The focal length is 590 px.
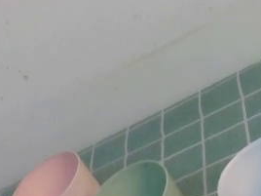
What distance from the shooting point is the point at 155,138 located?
65.1 cm

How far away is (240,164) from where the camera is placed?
1.114ft

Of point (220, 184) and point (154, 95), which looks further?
point (154, 95)

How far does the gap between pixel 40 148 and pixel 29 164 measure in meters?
0.03

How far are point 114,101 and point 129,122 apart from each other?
0.03 metres

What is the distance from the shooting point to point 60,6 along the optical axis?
2.076 feet

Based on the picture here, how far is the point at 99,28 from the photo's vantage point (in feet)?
2.11

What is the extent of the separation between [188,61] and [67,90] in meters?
0.14

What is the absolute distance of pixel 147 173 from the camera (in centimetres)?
47.4

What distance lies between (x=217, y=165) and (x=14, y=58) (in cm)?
26.1

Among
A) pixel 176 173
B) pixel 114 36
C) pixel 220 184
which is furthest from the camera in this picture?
pixel 114 36

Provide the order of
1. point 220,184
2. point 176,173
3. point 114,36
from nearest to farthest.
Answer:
point 220,184 → point 176,173 → point 114,36

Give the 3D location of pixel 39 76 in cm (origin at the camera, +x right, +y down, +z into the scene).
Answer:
(-10.2, -2.3, 68.1)

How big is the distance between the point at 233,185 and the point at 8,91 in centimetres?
41.6

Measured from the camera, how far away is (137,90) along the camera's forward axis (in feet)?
2.25

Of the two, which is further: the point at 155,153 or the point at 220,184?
the point at 155,153

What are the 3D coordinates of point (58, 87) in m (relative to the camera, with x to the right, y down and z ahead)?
(-0.082, -0.012, 0.687)

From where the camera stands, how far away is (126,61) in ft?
2.18

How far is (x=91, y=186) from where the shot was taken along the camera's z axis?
53.8 centimetres

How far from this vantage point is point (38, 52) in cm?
66.3

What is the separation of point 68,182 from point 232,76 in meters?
0.22

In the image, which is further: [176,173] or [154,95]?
[154,95]

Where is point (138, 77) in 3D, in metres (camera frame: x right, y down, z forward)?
(0.009, -0.023, 0.674)
